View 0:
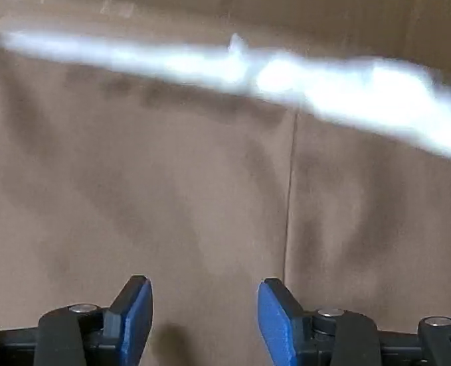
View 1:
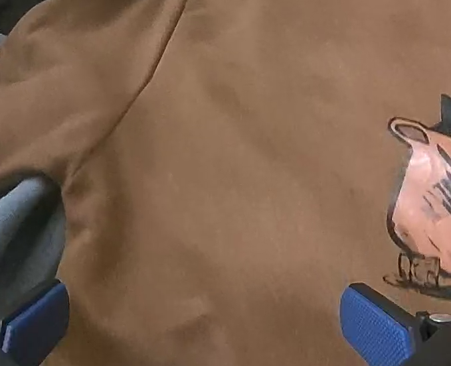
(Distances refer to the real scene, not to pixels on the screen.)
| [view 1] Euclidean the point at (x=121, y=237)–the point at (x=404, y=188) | 5.2 inches |
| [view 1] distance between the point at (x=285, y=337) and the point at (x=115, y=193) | 4.5 inches |
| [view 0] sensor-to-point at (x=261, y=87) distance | 9.5 inches |
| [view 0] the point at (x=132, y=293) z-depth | 4.5 inches |
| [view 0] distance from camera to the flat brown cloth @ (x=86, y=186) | 7.9 inches |
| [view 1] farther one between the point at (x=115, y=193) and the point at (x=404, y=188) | the point at (x=115, y=193) |
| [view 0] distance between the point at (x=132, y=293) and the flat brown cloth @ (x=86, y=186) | 3.8 inches |
